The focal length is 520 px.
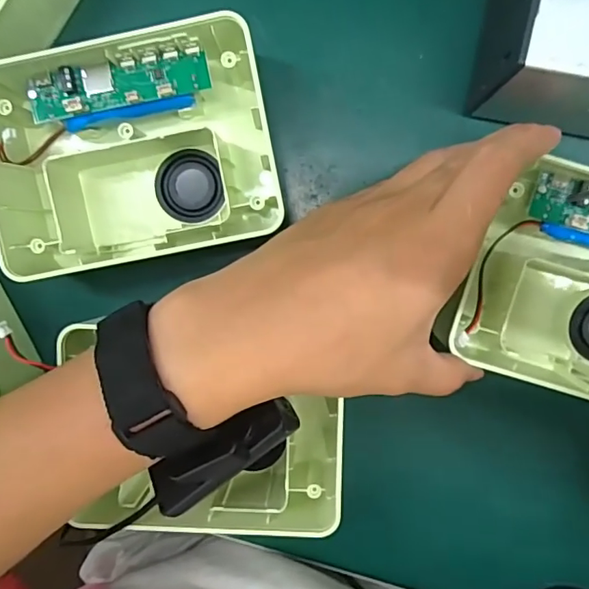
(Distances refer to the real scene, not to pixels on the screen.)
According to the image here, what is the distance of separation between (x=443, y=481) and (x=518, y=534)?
5.2 cm

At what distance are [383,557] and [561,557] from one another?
10.4 centimetres

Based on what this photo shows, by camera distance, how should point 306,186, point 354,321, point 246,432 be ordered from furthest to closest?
point 306,186
point 246,432
point 354,321

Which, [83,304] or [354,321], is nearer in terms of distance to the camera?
[354,321]

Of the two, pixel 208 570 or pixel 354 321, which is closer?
pixel 354 321

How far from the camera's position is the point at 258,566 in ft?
0.98

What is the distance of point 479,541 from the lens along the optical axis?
0.31 metres

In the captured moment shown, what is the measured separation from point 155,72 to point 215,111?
0.04 meters

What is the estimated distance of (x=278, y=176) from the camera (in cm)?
29.5

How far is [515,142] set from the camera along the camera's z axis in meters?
0.20

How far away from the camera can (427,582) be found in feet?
1.02

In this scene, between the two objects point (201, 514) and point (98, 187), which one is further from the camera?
point (98, 187)

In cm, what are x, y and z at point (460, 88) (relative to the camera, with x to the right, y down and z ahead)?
(9.1, -11.3, 27.9)

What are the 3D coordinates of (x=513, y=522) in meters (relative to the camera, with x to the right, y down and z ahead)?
(0.133, 0.138, 0.313)

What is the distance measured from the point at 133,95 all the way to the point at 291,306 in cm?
14.4

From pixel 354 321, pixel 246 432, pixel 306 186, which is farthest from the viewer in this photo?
pixel 306 186

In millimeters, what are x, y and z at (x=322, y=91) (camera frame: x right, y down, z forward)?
(16, -113, 283)

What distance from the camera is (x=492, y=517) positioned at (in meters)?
0.32

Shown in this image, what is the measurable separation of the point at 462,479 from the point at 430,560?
5.2cm

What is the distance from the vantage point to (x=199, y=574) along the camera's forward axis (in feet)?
1.04

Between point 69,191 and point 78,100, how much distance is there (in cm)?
4.7

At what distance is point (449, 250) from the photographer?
0.19m

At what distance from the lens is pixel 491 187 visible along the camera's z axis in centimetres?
19.5
